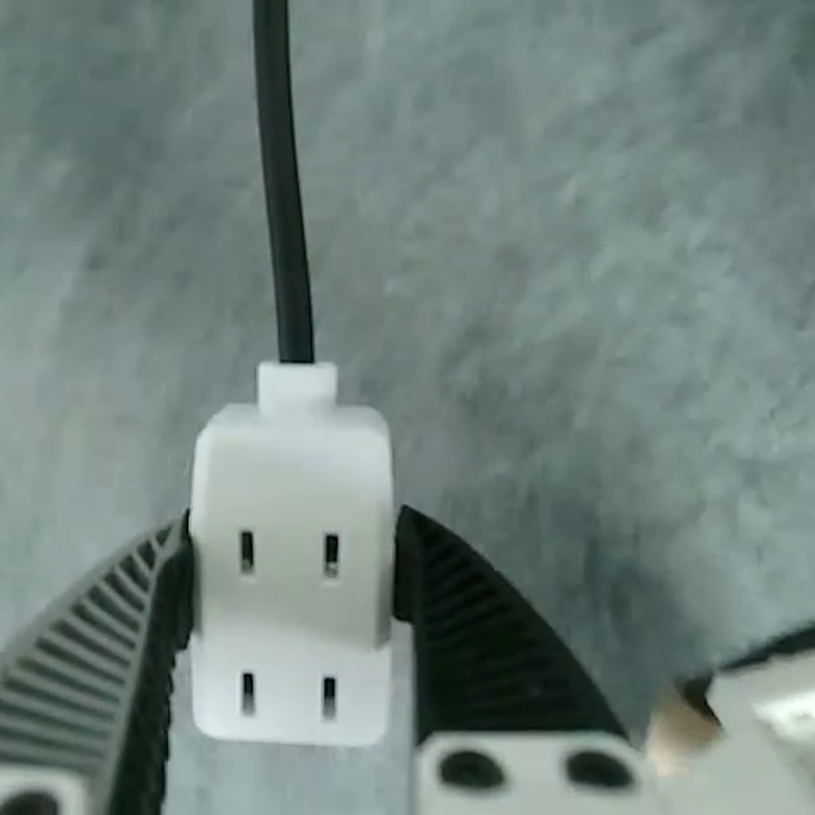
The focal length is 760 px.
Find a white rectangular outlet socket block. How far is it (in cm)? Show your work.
Location: (294, 483)
Edge pixels: (292, 365), (292, 742)
Span in pixels = 742 - 365 = 377 px
Physical span ≈ 5.9 cm
Distance from the camera = focal length · physical span / span in pixels = 760 · 5.9 / 377 = 11.9 cm
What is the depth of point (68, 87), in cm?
19.7
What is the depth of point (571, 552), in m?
0.217
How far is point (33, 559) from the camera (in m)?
0.237
